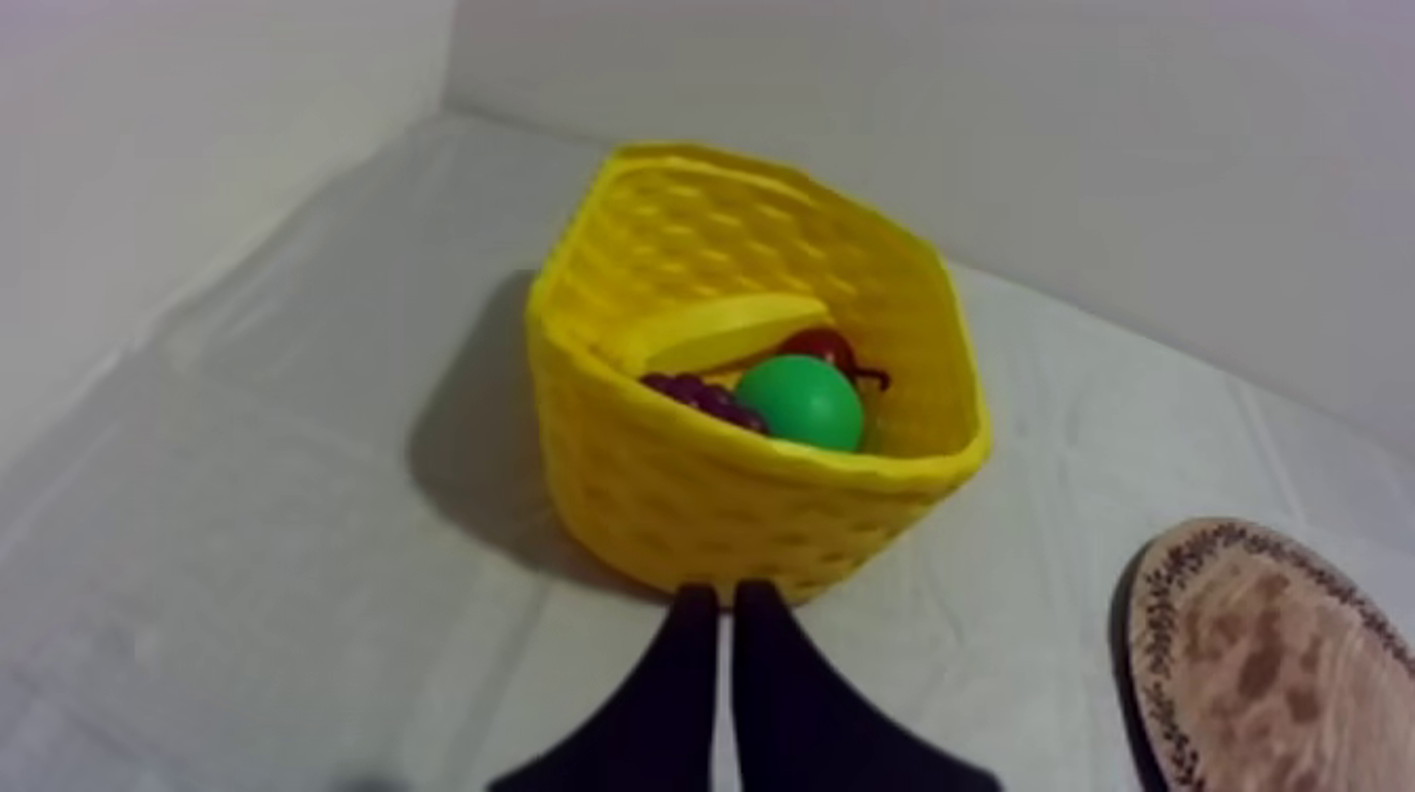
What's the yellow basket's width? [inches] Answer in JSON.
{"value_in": 6.2}

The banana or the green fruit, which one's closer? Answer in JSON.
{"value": "green fruit"}

